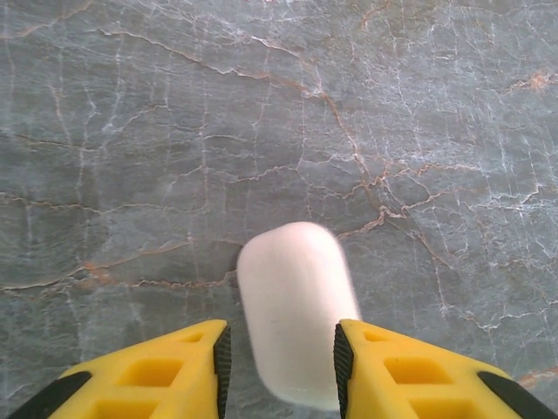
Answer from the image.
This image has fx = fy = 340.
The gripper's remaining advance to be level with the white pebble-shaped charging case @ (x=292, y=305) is 25 mm.
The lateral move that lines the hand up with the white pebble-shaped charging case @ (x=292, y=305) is 3 mm to the right.
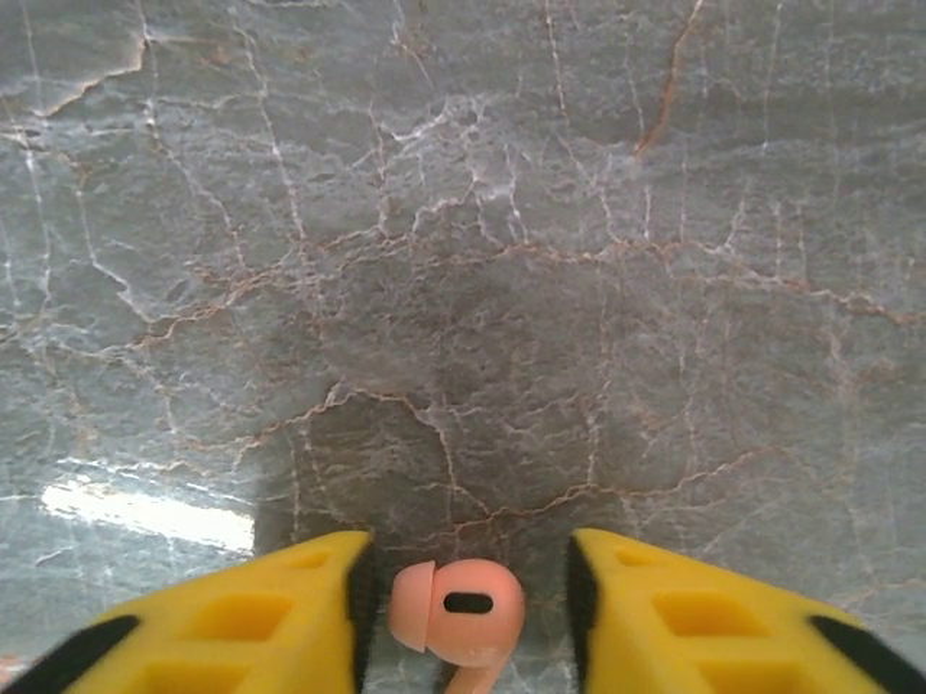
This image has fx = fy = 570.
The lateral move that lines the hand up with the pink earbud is 2 mm to the left.
